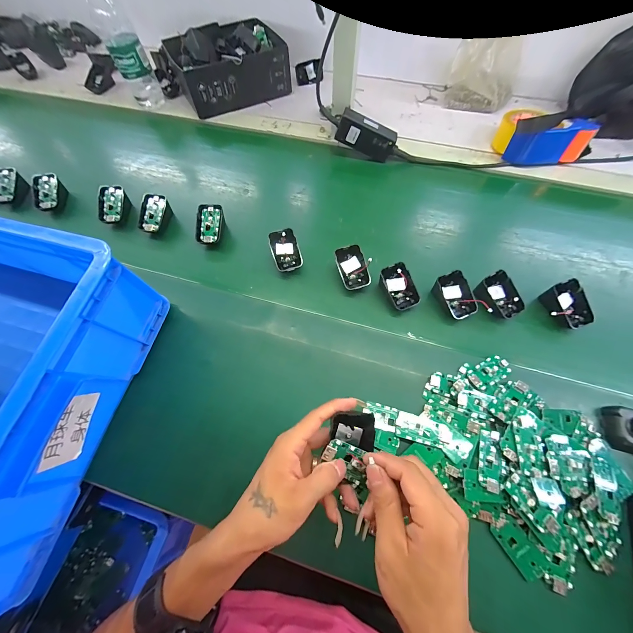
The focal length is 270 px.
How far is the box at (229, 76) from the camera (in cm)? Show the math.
Opposite edges: (176, 78), (288, 46)
Real size ≈ 27.6 cm
Apparent size = √((288 − 176)² + (78 − 46)²) = 116 px
Distance = focal length × real size ÷ apparent size = 270 × 27.6 ÷ 116 = 64.2 cm
